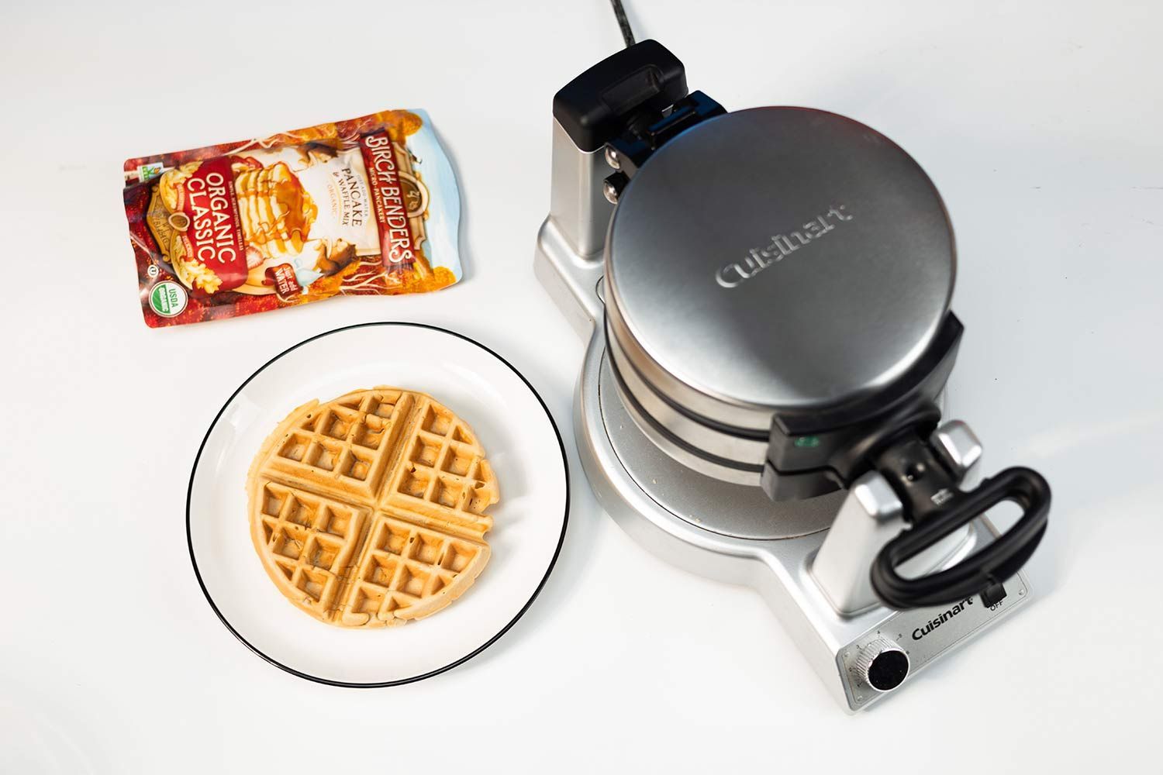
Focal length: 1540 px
[INFO] farther target (the cuisinart waffle maker located at 778,366, the white plate): white plate
[INFO] length estimate for the cuisinart waffle maker located at 778,366 (mm): 401
[INFO] closer to viewer the golden brown waffle located at 372,508 vs the stainless steel lid located at 776,265: stainless steel lid
[INFO] the cuisinart waffle maker located at 778,366 width estimate (mm): 250
[INFO] depth of the pancake mix bag located at 293,220 (mm): 1170
[INFO] length (the pancake mix bag located at 293,220) (mm): 250
[INFO] the white plate width, estimated (mm): 270
